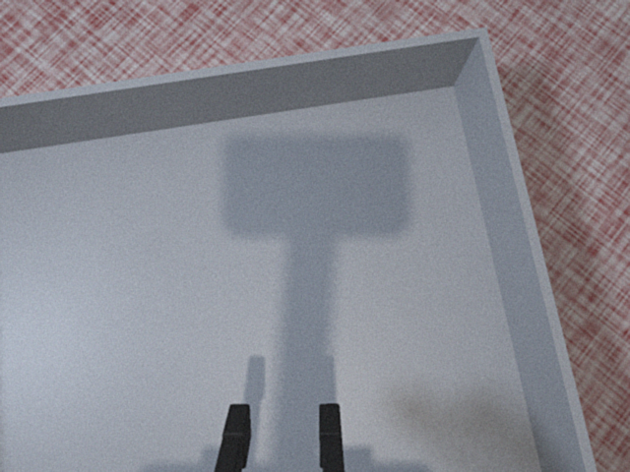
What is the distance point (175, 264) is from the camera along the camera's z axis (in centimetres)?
24.9

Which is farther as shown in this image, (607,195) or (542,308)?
(607,195)

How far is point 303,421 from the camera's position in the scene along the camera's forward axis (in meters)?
0.234

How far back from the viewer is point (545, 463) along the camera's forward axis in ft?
0.731

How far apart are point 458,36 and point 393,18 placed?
0.066 m

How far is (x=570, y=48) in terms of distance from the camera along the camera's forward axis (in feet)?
0.896

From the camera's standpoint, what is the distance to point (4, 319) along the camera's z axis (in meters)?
0.244

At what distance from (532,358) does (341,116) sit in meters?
0.145

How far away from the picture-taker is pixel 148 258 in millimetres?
249

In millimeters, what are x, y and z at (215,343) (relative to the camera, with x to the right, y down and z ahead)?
(-47, 50, 241)

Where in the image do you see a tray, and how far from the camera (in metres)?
(280,270), 0.248 metres

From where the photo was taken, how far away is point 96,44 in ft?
0.905

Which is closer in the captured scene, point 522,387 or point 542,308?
point 542,308

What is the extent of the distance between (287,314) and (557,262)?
13.3cm

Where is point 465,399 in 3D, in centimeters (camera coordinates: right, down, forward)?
(6.8, 7.5, 23.5)

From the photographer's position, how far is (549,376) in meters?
0.205

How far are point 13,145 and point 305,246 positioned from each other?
15.2 centimetres

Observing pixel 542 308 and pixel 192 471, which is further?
pixel 192 471
